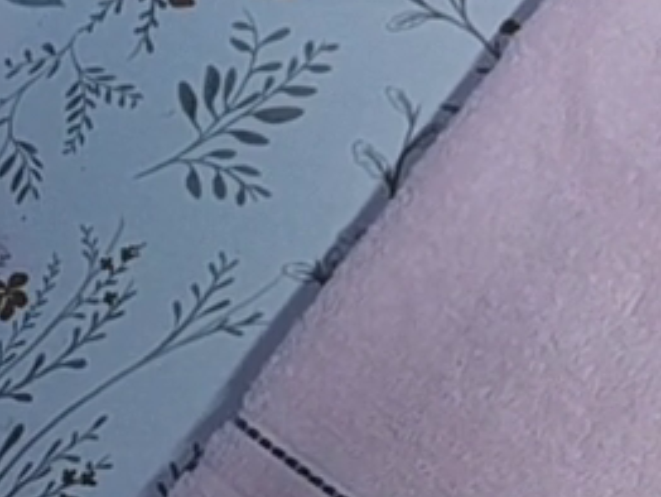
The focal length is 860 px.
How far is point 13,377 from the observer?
0.226 m

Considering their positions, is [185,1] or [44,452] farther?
[185,1]

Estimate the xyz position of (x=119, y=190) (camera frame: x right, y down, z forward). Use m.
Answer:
(-0.060, -0.017, 0.241)

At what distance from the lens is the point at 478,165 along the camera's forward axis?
21.9cm

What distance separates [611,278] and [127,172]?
0.137m

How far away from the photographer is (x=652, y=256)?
203 mm

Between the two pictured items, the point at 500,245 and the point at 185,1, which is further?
the point at 185,1

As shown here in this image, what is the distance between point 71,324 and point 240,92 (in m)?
0.082

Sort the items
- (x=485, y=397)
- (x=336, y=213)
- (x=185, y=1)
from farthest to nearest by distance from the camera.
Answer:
(x=185, y=1) → (x=336, y=213) → (x=485, y=397)

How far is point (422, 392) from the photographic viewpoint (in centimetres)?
20.8

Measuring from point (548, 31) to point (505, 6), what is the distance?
2.2cm

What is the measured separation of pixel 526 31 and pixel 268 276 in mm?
98

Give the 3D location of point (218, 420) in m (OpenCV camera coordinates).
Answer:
(-0.028, 0.044, 0.215)

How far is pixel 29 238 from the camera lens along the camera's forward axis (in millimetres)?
240

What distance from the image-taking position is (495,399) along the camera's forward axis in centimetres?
20.4

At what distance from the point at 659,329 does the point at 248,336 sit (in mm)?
104

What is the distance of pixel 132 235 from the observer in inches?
9.28

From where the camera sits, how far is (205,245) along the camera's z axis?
231 millimetres

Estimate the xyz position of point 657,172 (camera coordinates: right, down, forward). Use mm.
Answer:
(83, -19, 209)

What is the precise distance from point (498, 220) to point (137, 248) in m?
0.098

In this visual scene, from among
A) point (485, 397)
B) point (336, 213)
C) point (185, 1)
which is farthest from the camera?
point (185, 1)

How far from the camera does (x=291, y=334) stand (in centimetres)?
21.8
